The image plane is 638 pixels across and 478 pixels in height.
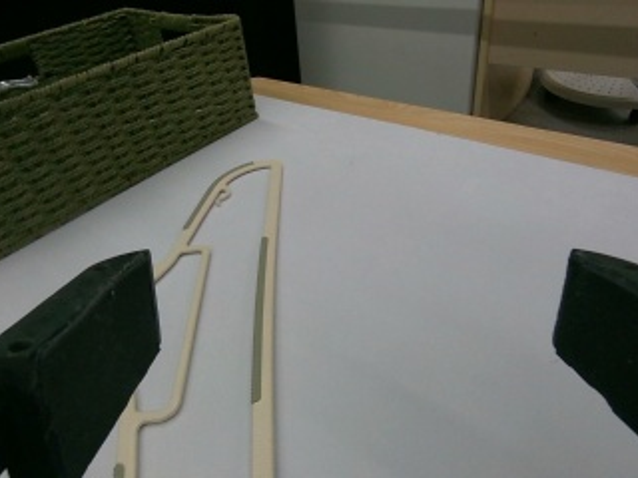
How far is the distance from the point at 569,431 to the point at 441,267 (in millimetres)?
128

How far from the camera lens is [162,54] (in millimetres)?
433

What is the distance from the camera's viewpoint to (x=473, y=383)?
0.239m

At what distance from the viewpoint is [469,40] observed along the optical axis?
1.369m

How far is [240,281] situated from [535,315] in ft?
0.663

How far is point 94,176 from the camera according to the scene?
1.383ft

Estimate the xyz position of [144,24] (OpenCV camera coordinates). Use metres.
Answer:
(-0.245, -0.301, 0.603)

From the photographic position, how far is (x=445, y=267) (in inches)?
12.21

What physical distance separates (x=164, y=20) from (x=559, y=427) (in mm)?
614

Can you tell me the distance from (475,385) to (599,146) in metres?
0.338

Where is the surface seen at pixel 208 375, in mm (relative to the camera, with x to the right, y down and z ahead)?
(-68, 84, 264)

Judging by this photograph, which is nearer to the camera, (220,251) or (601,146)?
(220,251)

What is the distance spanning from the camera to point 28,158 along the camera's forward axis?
1.226 feet

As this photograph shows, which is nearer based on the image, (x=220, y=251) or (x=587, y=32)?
(x=220, y=251)

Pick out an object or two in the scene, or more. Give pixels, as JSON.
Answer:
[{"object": "hanger", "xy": [264, 299]}]

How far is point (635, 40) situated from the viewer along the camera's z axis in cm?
113.6

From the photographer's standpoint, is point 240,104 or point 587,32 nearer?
point 240,104

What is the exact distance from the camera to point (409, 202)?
0.378m
